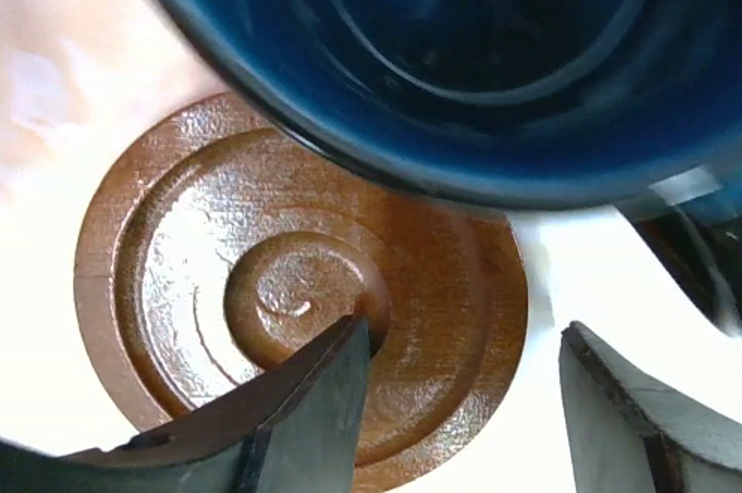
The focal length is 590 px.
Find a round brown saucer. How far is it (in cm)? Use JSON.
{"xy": [229, 244], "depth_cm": 13.9}
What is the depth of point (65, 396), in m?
0.156
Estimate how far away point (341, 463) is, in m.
0.119
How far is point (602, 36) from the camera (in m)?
0.130
